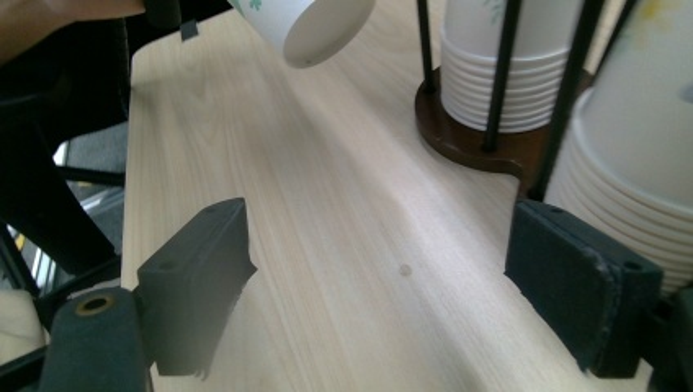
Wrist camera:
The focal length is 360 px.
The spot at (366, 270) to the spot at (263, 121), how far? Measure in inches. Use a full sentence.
Measured in 3D, the distance from the spot at (366, 270) to the spot at (263, 121) is 6.1 inches.
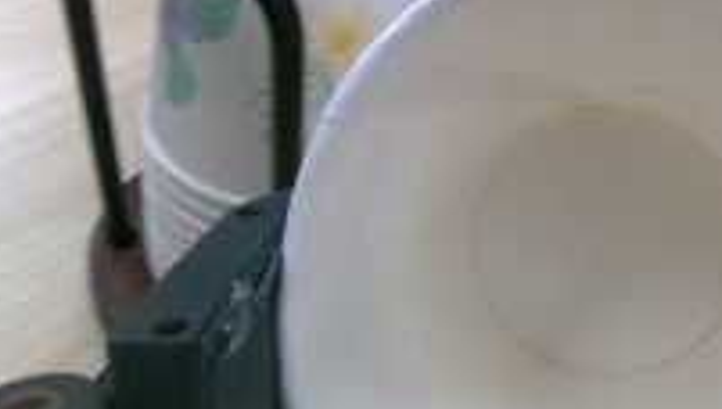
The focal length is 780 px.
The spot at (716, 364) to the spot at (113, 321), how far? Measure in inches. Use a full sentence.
Measured in 3D, the distance from the spot at (716, 364) to the spot at (113, 321) is 6.4 inches.
